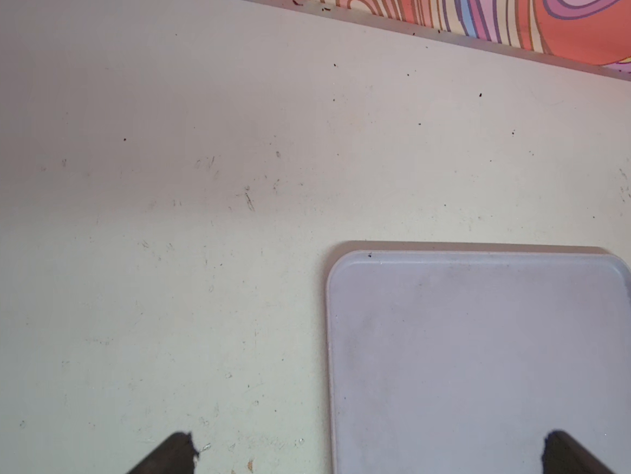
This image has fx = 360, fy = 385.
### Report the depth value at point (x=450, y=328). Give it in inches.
~13.1 in

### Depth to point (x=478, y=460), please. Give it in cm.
~30.2 cm

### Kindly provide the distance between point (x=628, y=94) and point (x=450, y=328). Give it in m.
~0.481 m

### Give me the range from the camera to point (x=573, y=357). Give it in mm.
~350 mm

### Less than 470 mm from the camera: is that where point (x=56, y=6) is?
yes

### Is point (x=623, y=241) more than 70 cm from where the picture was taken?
no

